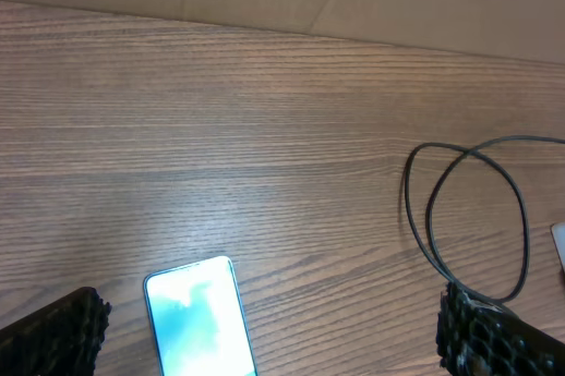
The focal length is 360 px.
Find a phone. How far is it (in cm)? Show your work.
Pixel: (193, 300)
Edge pixels: (154, 334), (243, 314)
Apparent size = sqrt((243 - 154)**2 + (334 - 314)**2) = 91 px
Physical size ~ 7.5 cm
Depth = focal length * physical size / apparent size = 360 * 7.5 / 91 = 29.7 cm
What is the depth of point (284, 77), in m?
0.40
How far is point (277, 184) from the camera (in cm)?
36.2
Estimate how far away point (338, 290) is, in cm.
35.5
